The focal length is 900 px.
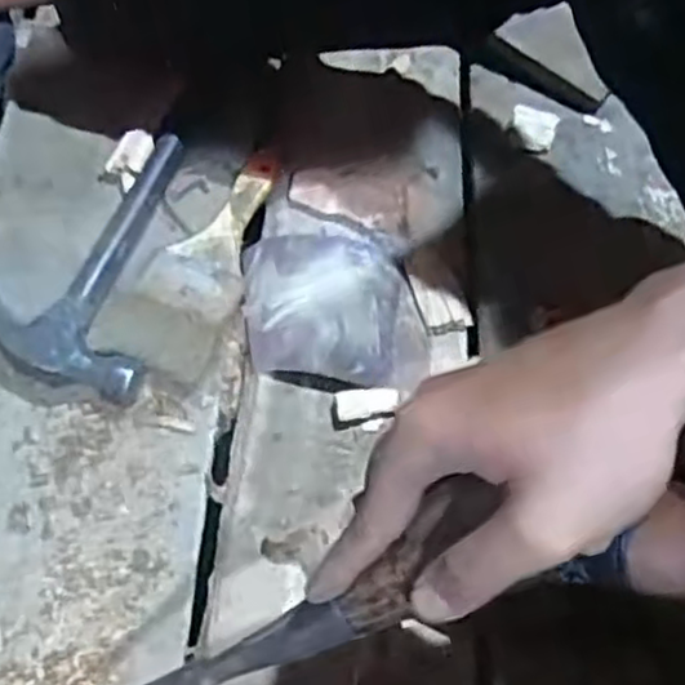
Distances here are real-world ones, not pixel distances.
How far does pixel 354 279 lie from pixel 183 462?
0.16 m

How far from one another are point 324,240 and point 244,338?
83 millimetres

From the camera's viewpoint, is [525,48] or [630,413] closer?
[630,413]

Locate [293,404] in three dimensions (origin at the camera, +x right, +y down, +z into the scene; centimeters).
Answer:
(-3.0, 3.8, 54.9)

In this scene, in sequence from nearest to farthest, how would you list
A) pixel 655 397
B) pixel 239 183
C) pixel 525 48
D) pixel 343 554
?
pixel 655 397 < pixel 343 554 < pixel 239 183 < pixel 525 48

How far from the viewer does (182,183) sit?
622 mm

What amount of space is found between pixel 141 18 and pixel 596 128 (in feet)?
1.15

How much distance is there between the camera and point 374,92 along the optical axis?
2.271 ft

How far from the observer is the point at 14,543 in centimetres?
49.7

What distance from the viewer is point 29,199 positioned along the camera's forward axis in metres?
0.62

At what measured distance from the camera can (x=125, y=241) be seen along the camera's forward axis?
0.58 meters

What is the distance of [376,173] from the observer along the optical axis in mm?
639

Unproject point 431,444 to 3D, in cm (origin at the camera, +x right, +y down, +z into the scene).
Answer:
(3.2, 3.7, 32.4)

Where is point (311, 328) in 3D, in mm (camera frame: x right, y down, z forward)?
(-19, -9, 558)

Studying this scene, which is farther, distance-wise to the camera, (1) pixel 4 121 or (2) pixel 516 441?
(1) pixel 4 121

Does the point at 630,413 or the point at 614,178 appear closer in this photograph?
the point at 630,413

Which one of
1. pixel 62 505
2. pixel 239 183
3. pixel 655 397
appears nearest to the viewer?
pixel 655 397

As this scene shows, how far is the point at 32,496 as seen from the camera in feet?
1.67

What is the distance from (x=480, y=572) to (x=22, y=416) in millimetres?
328

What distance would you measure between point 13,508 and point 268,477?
0.476 feet

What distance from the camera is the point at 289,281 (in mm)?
582

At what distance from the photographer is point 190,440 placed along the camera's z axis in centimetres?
53.4

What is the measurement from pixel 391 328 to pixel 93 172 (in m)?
0.24
